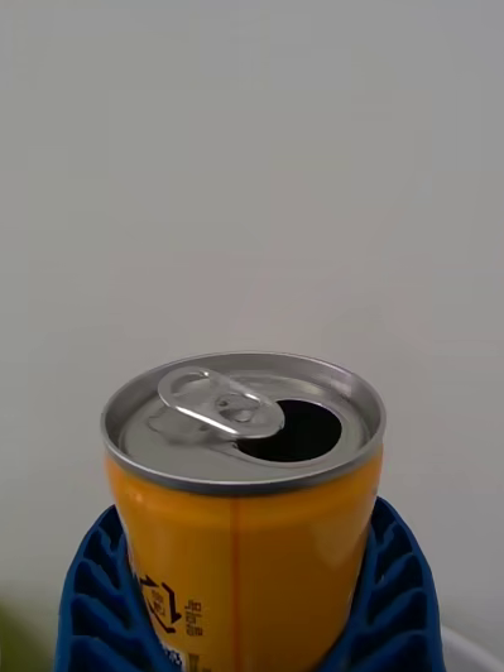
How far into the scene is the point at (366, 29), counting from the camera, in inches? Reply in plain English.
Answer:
The z-distance from the camera to the point at (366, 29) is 5.8 inches.
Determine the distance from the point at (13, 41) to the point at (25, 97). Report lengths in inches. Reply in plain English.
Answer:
distance from the point at (13, 41) to the point at (25, 97) is roughly 0.7 inches
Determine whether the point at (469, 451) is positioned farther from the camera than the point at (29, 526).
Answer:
Nope
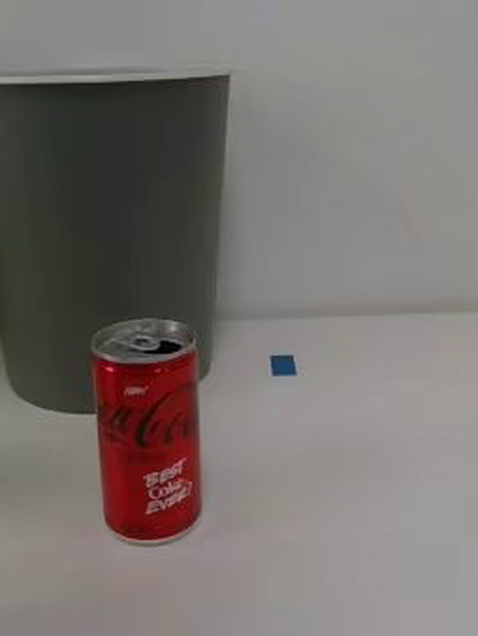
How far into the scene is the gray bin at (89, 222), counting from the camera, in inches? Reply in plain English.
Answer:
The z-distance from the camera to the gray bin at (89, 222) is 18.4 inches.
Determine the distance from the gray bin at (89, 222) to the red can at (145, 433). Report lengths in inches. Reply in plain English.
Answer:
distance from the gray bin at (89, 222) to the red can at (145, 433) is roughly 6.4 inches
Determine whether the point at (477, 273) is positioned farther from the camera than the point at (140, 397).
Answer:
Yep
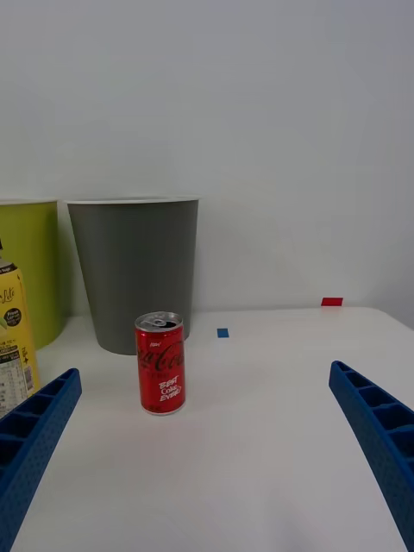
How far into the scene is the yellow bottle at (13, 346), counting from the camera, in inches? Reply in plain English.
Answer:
The z-distance from the camera to the yellow bottle at (13, 346) is 14.1 inches.
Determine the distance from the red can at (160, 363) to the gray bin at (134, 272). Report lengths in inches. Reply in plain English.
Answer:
distance from the red can at (160, 363) to the gray bin at (134, 272) is roughly 6.3 inches
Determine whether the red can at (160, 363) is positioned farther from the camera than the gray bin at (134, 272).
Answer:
Nope
